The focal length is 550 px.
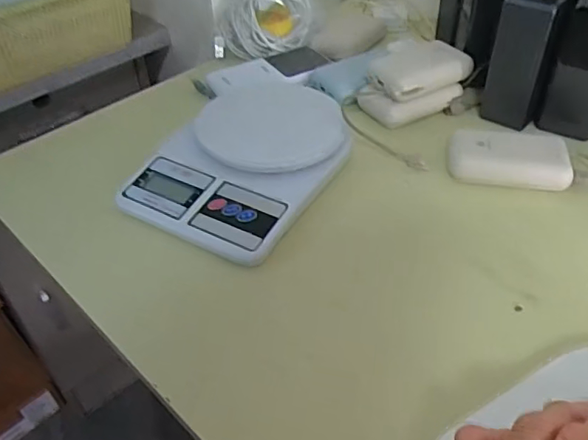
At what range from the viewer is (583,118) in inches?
21.28

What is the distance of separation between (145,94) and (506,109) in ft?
1.481

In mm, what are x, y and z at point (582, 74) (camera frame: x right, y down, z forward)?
(270, -136, 517)

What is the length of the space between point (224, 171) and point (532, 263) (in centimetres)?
27.2

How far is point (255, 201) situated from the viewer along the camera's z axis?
469 millimetres

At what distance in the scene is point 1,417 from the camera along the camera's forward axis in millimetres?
1110

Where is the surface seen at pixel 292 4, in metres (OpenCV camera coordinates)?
(-0.001, -0.274, 0.700)

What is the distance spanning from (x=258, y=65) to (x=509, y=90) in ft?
0.914

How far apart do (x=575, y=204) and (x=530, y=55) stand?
0.147m

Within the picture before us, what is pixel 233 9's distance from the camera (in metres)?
0.679

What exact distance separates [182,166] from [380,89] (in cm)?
22.2

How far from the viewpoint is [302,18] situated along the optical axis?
0.690 meters

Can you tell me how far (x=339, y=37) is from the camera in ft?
2.250

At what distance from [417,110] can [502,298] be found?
23.8 cm

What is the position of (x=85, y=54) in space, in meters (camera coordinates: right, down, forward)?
(-0.287, -0.228, 0.760)

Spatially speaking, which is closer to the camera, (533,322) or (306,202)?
(533,322)

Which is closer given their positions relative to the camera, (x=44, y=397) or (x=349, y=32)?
(x=349, y=32)

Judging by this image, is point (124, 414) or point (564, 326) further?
point (124, 414)

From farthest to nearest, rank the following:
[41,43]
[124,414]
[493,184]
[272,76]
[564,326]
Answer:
[124,414] > [41,43] > [272,76] > [493,184] > [564,326]

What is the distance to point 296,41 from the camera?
2.290 feet

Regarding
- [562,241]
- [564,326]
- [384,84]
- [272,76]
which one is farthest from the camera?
[272,76]

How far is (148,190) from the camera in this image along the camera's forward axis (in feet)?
1.618

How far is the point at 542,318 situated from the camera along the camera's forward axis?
0.392 m
